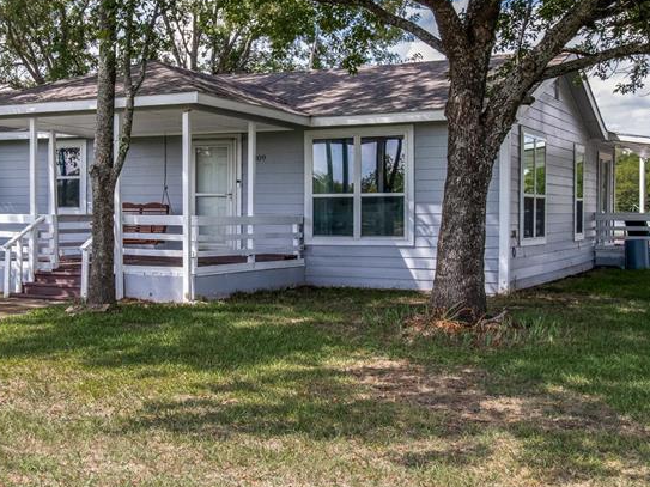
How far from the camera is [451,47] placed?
924 centimetres

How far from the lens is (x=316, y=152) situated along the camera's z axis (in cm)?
1342

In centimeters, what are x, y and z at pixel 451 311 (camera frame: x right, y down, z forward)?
(132, 72, 916)

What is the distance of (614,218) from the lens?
18586 mm

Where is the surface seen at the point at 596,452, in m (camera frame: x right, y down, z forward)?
(1.55, 1.20, 5.10)

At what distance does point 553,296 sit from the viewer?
12.8 metres

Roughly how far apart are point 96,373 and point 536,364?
3.75 meters

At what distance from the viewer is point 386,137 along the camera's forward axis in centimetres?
1296

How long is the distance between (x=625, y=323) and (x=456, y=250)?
2.31 m

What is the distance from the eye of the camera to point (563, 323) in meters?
9.83

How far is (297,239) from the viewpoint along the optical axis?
13383mm

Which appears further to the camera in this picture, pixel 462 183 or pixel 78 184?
pixel 78 184

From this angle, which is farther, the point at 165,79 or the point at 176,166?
the point at 176,166

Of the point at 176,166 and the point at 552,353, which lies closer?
the point at 552,353

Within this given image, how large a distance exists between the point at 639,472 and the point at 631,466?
10cm

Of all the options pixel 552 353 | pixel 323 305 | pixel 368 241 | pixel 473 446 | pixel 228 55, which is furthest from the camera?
pixel 228 55

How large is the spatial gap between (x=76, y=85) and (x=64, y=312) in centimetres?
466

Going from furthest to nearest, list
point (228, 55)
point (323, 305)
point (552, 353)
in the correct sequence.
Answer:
point (228, 55) > point (323, 305) > point (552, 353)

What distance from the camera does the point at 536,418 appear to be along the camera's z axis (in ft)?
19.2

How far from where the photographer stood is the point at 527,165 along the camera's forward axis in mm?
14031

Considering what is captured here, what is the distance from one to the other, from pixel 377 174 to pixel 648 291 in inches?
180

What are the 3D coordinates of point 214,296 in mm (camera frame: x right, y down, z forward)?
(-1526, 726, 11619)

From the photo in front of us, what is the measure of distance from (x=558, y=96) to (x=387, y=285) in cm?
529
